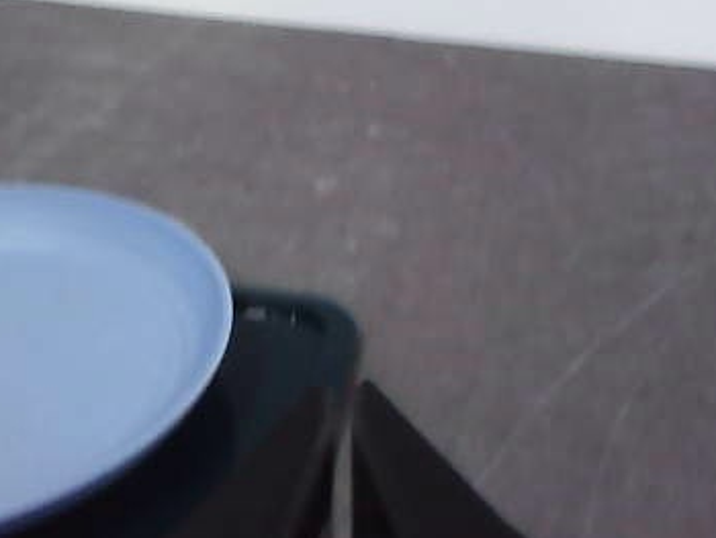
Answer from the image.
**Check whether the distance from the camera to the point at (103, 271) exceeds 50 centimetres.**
no

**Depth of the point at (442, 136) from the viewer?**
Its depth is about 55.8 centimetres.

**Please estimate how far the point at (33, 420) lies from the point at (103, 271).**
I'd say 8.7 centimetres.

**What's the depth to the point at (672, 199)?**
Looks like 50.3 centimetres.

